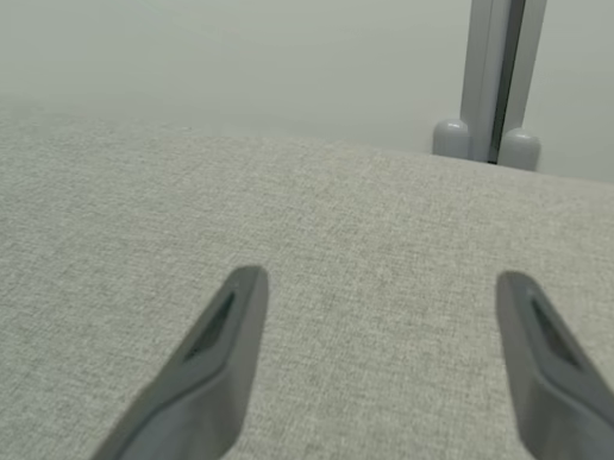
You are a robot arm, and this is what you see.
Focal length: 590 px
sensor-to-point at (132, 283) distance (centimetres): 22.6
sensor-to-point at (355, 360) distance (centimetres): 18.8
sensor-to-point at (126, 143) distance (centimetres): 33.9
